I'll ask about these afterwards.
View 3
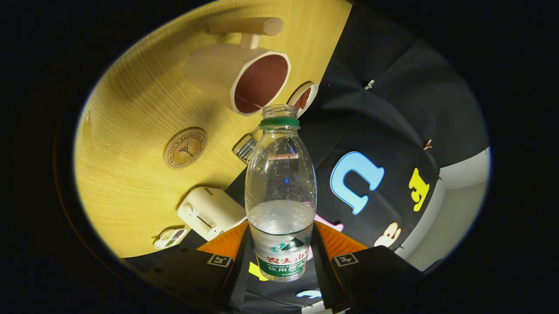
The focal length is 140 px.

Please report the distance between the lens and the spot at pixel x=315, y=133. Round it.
72 cm
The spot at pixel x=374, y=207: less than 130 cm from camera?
Yes
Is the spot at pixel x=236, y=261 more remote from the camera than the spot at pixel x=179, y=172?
No
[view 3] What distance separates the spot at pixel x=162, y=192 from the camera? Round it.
21 cm
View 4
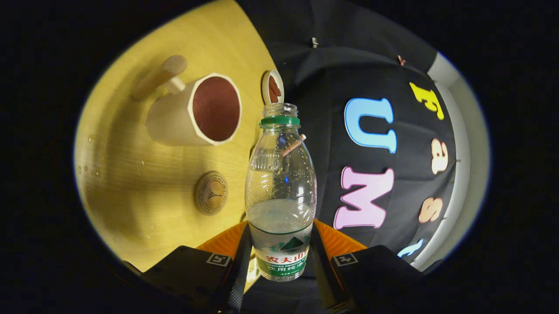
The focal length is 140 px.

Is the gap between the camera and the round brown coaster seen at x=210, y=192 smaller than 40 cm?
Yes
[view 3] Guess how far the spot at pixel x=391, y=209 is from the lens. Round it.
67 cm
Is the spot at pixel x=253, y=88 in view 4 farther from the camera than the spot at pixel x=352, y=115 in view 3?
No
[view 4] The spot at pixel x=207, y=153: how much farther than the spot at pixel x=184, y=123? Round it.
15 cm
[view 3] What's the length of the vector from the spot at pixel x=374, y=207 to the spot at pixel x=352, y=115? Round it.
65 cm
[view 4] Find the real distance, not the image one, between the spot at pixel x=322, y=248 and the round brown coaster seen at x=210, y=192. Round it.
23 cm
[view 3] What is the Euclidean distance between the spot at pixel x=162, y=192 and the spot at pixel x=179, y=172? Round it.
7 cm
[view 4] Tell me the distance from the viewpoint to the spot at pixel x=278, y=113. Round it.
10 cm
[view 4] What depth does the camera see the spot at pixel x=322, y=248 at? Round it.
9 cm
